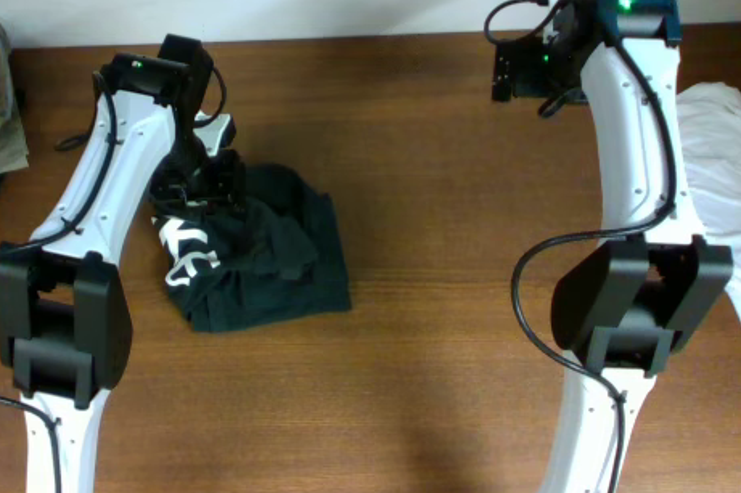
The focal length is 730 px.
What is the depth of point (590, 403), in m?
0.62
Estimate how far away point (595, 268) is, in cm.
56.2
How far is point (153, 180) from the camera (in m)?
0.84
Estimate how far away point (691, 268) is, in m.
0.57
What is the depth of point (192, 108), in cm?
70.0
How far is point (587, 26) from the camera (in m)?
0.62
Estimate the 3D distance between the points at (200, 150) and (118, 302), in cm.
26.3
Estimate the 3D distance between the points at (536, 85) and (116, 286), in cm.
51.6
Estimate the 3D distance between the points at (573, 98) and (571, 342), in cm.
32.2
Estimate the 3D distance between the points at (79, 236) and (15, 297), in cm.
6.6
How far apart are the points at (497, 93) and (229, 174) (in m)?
0.32
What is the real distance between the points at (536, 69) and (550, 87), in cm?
2.6
